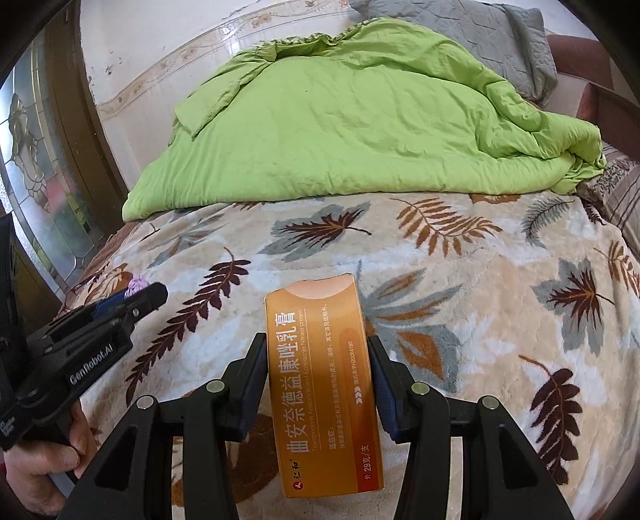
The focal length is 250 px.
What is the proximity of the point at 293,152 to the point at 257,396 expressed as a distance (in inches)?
17.02

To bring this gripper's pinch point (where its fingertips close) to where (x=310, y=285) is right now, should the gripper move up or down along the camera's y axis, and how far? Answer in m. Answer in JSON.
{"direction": "up", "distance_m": 0.033}

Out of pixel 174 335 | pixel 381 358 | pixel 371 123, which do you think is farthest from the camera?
pixel 371 123

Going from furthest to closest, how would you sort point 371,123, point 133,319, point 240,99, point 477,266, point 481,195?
point 240,99
point 371,123
point 481,195
point 477,266
point 133,319

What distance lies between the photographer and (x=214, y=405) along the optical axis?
0.213 feet

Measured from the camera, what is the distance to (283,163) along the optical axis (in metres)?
0.41

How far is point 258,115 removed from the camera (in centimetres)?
42.7

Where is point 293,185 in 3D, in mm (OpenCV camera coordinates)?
(-39, -160, 411)

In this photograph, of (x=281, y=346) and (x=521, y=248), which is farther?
(x=521, y=248)

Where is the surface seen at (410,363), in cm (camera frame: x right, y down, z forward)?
(7.3, 6.7, 17.1)

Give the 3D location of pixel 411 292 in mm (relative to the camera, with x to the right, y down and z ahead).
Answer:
(91, 15, 223)

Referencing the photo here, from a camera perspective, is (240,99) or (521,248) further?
(240,99)

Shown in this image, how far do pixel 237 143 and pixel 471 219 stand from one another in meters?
0.45

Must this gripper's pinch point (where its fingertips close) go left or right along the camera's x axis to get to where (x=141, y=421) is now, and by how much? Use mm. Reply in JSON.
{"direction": "left", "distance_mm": 54}

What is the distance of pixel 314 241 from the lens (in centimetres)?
31.8

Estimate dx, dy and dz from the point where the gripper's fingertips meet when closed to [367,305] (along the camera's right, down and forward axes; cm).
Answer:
(4.6, -1.0, 9.3)

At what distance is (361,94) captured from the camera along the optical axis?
0.41 meters

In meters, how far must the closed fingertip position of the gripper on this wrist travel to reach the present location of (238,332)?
0.13

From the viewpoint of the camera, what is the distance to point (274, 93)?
42.5 centimetres

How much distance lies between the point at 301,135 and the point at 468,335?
1.427ft

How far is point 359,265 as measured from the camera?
26.2 cm

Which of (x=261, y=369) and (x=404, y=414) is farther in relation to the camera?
(x=261, y=369)

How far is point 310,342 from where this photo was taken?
3.67 inches

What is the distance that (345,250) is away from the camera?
288mm

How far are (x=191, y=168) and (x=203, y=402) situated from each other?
0.53m

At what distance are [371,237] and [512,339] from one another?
0.659ft

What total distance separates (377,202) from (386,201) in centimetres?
1.5
